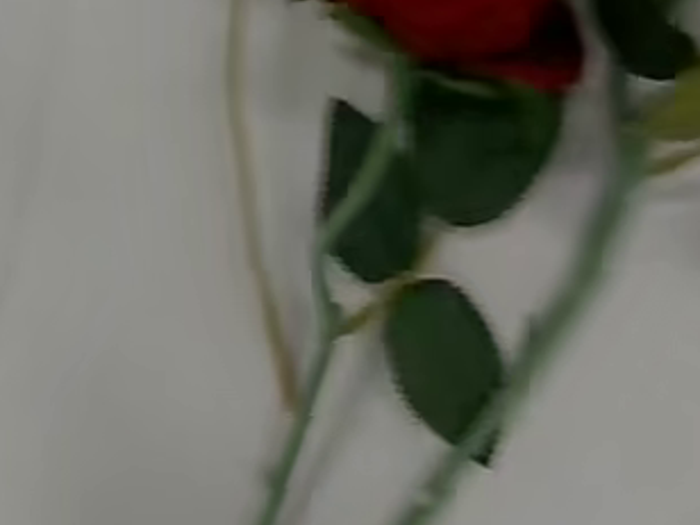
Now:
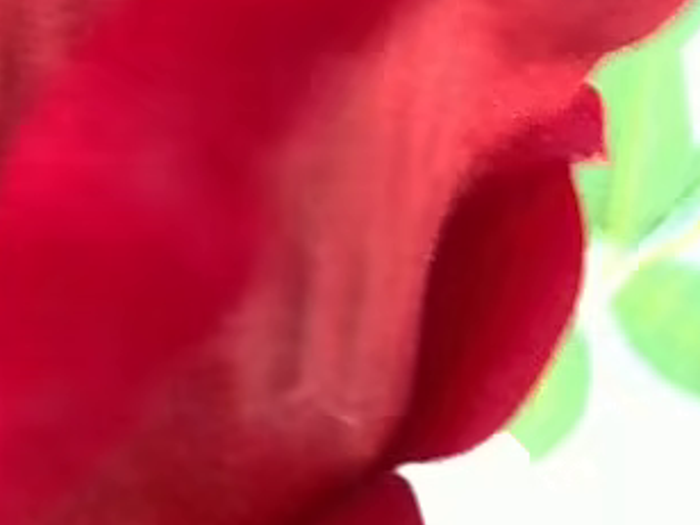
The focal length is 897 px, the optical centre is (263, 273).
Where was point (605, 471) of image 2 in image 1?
out of view
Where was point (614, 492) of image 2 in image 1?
out of view
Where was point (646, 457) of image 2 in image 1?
out of view
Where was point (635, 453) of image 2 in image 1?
out of view
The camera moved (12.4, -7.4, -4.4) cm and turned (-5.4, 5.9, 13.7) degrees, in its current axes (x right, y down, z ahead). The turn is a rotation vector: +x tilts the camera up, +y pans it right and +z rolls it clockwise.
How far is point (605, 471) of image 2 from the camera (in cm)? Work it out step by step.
Same point in image 1: out of view, so can't triangulate
Depth by eye ≈ 24.7 cm
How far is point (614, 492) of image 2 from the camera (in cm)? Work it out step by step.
Same point in image 1: out of view, so can't triangulate
Depth by eye ≈ 24.8 cm
